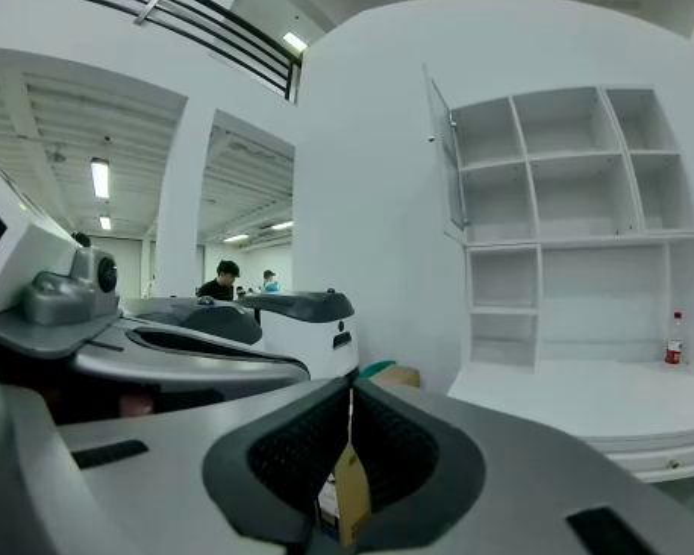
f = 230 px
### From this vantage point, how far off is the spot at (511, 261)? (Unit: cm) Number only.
91.2

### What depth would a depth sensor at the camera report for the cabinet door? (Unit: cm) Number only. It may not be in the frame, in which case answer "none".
65.1

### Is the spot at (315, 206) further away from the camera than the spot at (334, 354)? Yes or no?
yes

